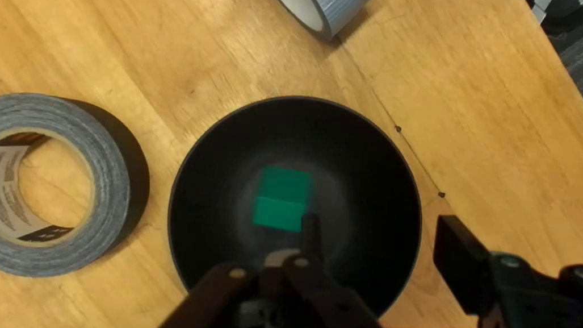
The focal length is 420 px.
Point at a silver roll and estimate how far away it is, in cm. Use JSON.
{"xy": [25, 246], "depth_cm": 29.4}
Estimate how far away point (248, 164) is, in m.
0.320
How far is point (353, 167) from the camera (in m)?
0.317
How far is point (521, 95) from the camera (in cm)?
35.1
